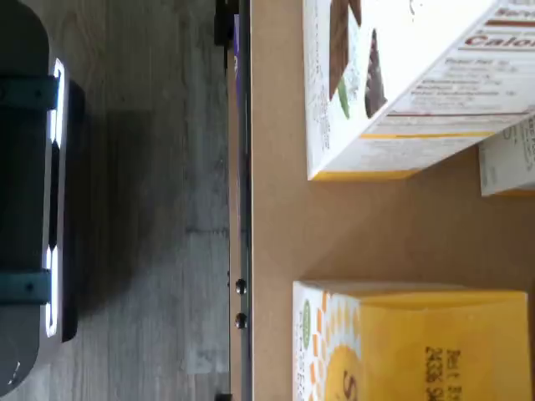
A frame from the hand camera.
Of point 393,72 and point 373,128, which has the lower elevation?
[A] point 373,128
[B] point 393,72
[A] point 373,128
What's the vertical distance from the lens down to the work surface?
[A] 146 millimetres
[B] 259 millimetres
[B] 259 millimetres
